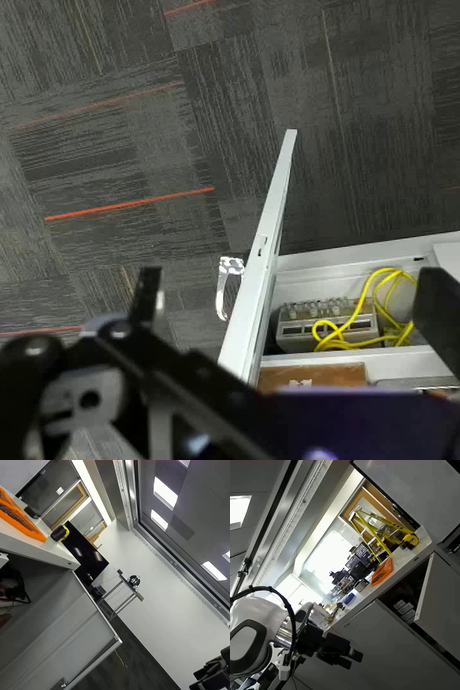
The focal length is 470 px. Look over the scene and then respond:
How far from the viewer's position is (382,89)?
1217mm

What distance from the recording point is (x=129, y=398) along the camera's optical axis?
11.6 centimetres

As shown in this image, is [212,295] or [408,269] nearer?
[408,269]

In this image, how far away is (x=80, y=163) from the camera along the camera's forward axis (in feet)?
4.752

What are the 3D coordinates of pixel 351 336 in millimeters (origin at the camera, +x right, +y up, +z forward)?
(333, -294, 1320)

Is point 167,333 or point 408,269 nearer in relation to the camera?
point 408,269

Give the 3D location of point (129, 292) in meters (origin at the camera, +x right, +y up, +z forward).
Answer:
(-0.356, -0.222, 1.646)

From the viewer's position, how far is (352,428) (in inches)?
3.43

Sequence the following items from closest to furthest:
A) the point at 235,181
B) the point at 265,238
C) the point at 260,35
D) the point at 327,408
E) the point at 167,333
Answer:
the point at 327,408 < the point at 265,238 < the point at 260,35 < the point at 235,181 < the point at 167,333

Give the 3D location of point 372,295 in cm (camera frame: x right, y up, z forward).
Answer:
(41.3, -19.3, 139.8)

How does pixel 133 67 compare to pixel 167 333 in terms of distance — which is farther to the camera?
pixel 167 333

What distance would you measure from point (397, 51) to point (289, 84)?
26.7 cm

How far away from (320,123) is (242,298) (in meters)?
0.854

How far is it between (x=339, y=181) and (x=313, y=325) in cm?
41.2

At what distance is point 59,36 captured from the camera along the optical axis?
128.3 centimetres

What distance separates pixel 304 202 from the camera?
4.552 ft

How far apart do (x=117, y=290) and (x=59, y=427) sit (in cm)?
159.4

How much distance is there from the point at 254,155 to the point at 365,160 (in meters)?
0.303

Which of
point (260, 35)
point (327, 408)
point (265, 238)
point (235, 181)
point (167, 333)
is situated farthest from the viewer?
point (167, 333)

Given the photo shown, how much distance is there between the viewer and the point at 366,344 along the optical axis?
4.257 feet

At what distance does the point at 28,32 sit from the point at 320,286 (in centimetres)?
111.7

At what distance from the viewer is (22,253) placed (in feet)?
5.428

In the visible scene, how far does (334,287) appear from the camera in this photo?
141.8 centimetres
